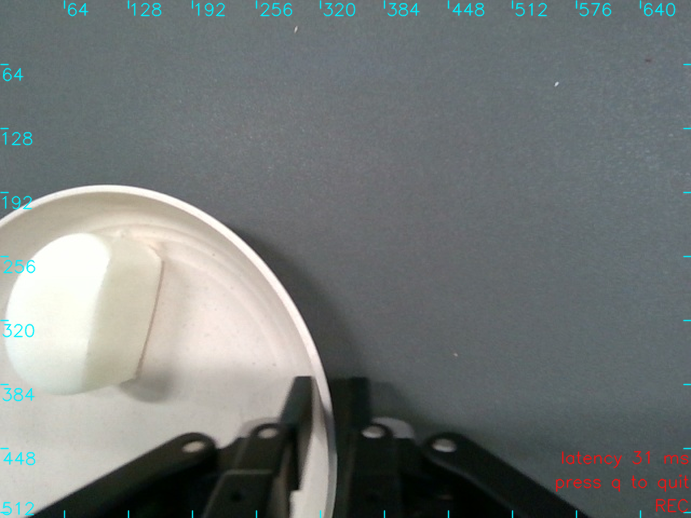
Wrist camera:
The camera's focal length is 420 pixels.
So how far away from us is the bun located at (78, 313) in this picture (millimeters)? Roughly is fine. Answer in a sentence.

It's about 145 mm away.

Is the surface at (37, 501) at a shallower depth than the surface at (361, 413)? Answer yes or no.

No

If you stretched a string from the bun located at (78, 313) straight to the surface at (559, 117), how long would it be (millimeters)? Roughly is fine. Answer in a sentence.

It comes to 191 mm.

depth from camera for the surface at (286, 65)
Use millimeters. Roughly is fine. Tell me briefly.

Close to 181 mm.

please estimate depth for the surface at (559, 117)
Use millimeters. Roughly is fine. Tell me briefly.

158 mm.

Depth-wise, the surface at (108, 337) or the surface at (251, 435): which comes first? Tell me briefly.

The surface at (251, 435), by the look of it.

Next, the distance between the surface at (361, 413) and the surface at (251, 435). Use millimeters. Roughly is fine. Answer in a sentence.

They're about 35 mm apart.

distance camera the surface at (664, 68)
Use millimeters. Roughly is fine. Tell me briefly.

Somewhere near 152 mm.

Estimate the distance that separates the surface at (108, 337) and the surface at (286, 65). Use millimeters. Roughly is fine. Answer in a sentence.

I get 132 mm.

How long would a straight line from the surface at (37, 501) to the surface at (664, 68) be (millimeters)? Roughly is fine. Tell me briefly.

About 316 mm apart.

